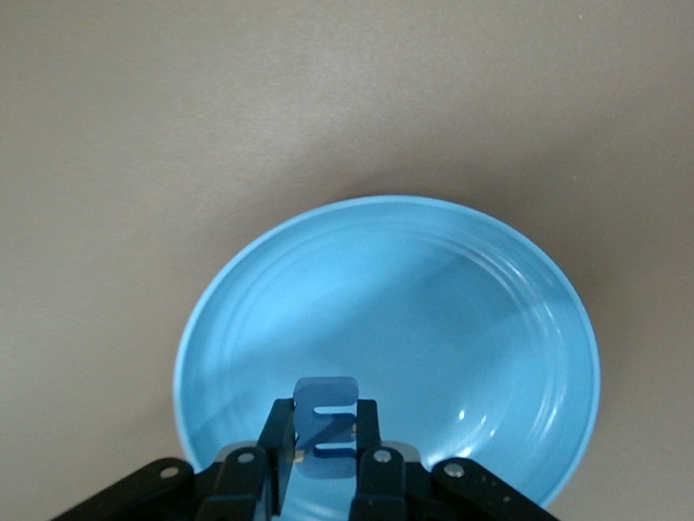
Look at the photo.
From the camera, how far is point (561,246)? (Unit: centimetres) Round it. 20 cm.
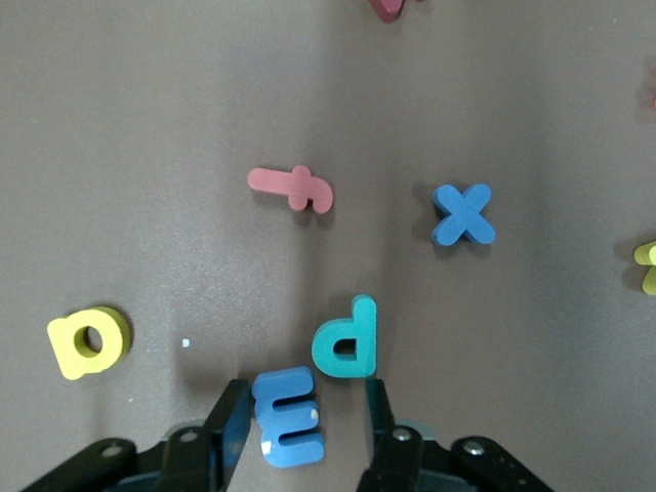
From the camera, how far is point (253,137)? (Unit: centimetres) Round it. 16 cm.
